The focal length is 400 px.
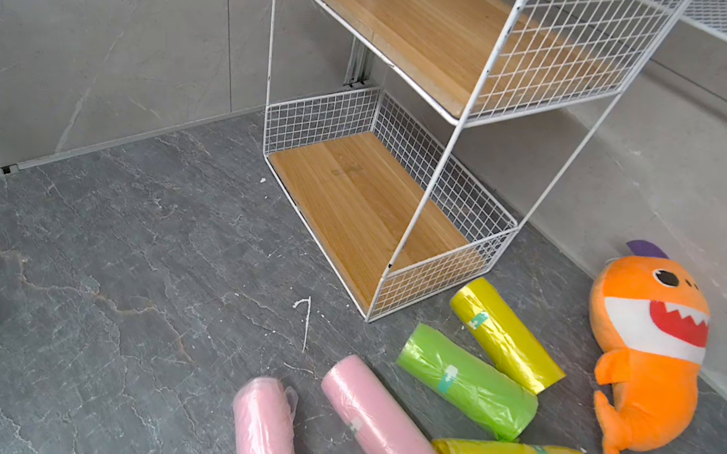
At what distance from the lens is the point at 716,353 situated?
528mm

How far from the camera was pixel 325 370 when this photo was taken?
409mm

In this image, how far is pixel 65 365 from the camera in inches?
13.54

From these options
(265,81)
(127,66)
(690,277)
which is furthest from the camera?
(265,81)

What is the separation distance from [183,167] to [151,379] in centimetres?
29.7

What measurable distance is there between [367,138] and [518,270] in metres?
0.298

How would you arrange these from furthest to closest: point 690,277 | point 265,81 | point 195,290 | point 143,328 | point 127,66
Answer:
point 265,81 → point 127,66 → point 690,277 → point 195,290 → point 143,328

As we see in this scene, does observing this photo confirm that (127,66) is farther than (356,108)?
No

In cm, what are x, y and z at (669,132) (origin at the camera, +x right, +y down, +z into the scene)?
(34.5, -9.6, 51.9)

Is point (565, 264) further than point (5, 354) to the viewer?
Yes

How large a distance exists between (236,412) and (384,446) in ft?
0.435

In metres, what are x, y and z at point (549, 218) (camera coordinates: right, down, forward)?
(0.276, -0.009, 0.650)

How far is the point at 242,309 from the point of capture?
1.415 ft

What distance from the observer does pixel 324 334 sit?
0.437m

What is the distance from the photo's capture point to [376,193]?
59.5 cm

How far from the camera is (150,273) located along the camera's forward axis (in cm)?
43.1

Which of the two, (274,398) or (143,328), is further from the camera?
(143,328)

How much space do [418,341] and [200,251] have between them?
10.77 inches

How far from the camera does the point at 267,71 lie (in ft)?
2.428

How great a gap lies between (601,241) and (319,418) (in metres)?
0.460

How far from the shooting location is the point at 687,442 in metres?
0.460

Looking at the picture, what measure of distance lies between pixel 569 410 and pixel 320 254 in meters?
0.328

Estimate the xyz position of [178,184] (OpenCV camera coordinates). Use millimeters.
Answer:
(-255, -53, 531)
